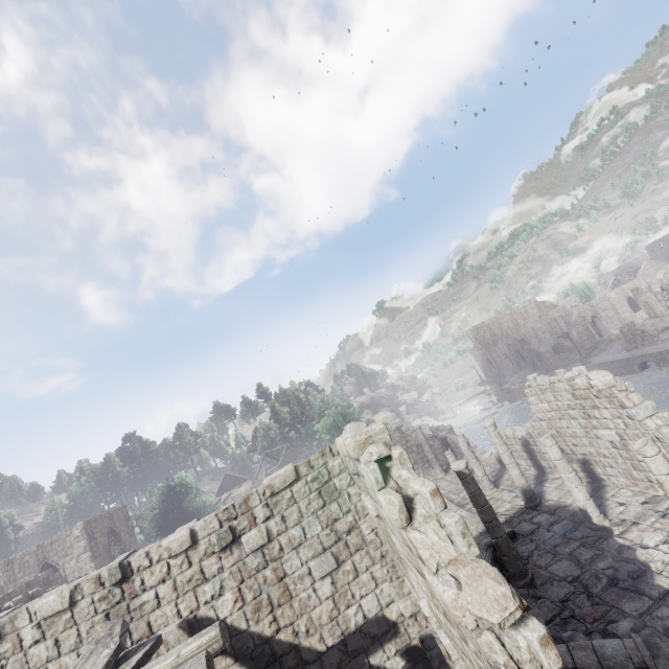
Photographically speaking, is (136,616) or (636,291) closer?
(136,616)

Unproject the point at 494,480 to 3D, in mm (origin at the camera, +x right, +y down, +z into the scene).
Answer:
(9436, 8576, 19672)

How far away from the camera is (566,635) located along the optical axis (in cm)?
837

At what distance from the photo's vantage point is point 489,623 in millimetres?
3412

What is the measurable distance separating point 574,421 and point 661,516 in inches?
160

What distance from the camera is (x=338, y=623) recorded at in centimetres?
741

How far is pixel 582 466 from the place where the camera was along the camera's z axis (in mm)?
14797

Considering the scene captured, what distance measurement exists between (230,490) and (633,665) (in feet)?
195

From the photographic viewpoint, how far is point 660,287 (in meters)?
43.3

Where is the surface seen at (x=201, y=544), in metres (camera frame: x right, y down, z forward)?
(-3.01, 4.73, 7.55)

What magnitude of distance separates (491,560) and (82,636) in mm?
11328

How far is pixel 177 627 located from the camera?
7.01 m

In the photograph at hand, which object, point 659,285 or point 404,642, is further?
point 659,285

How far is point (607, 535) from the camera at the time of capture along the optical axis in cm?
1109

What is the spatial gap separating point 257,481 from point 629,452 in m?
47.2

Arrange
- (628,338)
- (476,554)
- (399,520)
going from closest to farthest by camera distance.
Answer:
(476,554) → (399,520) → (628,338)

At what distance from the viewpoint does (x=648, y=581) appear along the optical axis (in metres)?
8.89

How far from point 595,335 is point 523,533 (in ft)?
174

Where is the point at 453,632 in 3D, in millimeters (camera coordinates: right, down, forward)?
(1537, 3865, 4332)

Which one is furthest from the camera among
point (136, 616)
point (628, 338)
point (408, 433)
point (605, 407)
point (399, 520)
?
point (628, 338)

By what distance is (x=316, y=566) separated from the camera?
7.65m

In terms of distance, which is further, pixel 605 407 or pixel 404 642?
pixel 605 407

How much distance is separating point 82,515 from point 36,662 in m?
75.1
